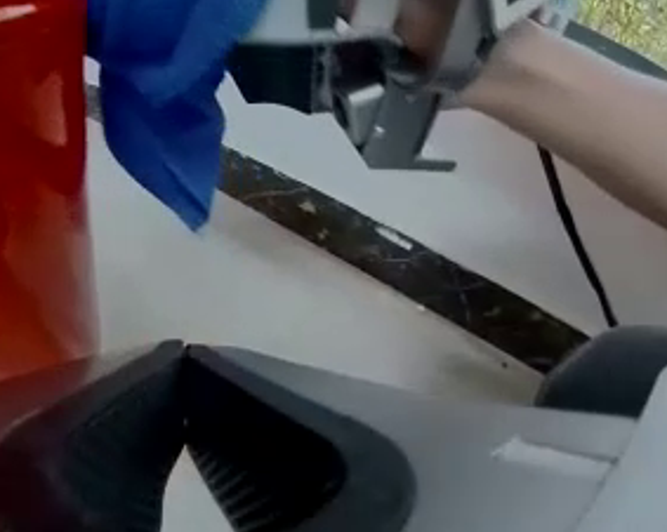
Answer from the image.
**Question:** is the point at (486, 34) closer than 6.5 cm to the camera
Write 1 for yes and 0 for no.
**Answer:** 0

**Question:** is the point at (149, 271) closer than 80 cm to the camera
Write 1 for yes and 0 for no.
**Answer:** 1

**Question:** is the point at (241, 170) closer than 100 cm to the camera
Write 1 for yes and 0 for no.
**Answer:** 1

